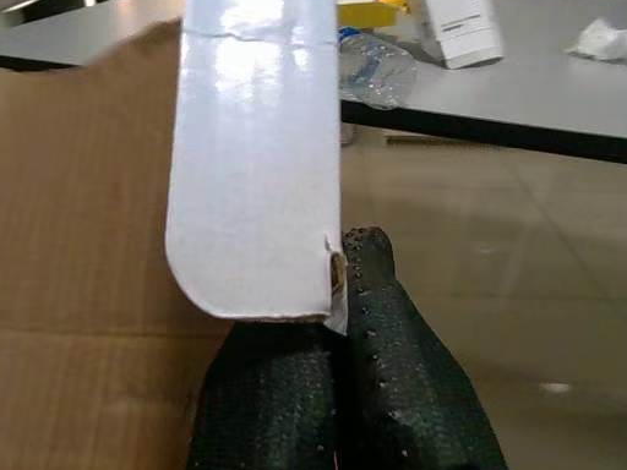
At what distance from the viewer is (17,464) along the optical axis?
0.356ft

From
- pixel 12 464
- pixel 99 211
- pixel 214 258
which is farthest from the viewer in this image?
pixel 99 211

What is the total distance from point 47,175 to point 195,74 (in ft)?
0.366

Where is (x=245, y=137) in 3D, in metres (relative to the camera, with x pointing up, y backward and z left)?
(0.013, -0.067, 0.009)

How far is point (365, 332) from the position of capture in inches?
2.65

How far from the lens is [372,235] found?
9.3cm

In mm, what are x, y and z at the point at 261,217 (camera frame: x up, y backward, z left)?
(2, -62, 7)

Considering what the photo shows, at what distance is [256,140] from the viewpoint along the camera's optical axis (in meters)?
0.067

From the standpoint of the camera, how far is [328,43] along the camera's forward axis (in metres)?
0.079

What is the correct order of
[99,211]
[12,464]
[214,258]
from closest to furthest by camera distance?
[214,258]
[12,464]
[99,211]

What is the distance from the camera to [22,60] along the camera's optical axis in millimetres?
472

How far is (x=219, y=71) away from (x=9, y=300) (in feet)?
0.339

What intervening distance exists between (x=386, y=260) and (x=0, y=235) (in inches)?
4.92

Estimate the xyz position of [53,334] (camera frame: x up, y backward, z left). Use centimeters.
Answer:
(-2.6, -12.7, 6.9)

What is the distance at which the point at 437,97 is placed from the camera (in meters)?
0.418

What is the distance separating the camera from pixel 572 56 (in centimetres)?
52.5

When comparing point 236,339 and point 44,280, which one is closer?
point 236,339

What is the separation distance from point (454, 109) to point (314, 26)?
34.9 centimetres

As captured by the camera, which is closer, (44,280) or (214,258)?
(214,258)

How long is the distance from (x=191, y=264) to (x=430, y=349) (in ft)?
0.106

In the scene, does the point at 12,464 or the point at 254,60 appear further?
the point at 12,464

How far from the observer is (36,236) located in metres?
0.146
